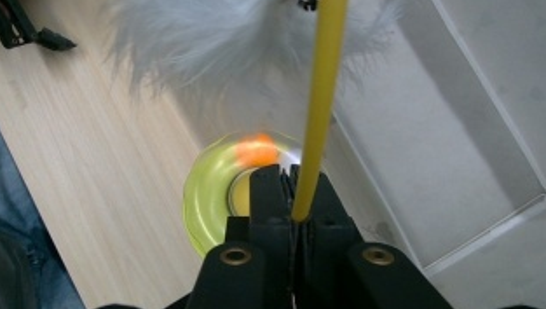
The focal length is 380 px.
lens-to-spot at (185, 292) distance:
42.0 centimeters
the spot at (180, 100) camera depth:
45.6 centimeters
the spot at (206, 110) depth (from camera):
45.8 centimeters
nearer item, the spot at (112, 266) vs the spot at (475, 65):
The spot at (112, 266)
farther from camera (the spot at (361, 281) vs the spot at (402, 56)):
The spot at (402, 56)
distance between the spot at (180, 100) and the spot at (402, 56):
28.0 centimeters
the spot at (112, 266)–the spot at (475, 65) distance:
50.4 centimeters
